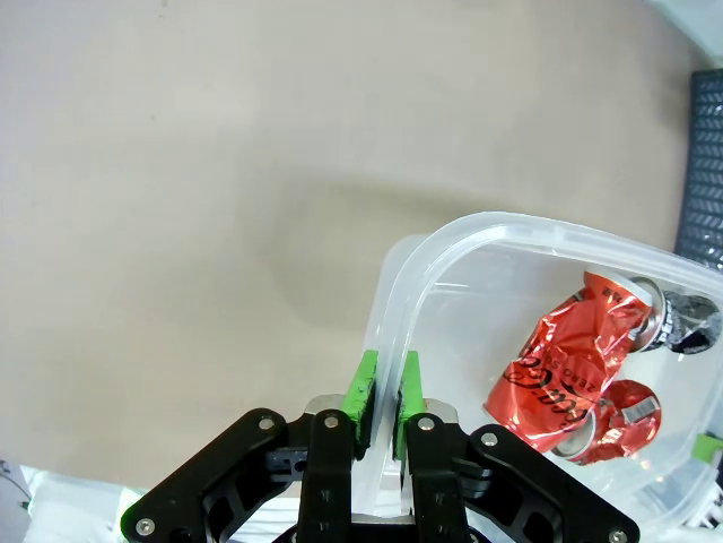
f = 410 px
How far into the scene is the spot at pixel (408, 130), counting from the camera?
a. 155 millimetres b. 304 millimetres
b. 304 millimetres
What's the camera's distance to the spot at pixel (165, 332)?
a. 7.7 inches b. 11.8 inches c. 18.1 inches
b. 11.8 inches
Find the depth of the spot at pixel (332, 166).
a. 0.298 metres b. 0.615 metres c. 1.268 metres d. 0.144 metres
a. 0.298 metres
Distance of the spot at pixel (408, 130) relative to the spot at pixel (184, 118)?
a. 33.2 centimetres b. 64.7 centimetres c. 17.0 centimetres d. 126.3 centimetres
c. 17.0 centimetres
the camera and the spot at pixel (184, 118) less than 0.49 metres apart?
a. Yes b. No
a. Yes
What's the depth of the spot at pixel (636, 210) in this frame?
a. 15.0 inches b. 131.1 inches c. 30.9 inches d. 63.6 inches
a. 15.0 inches
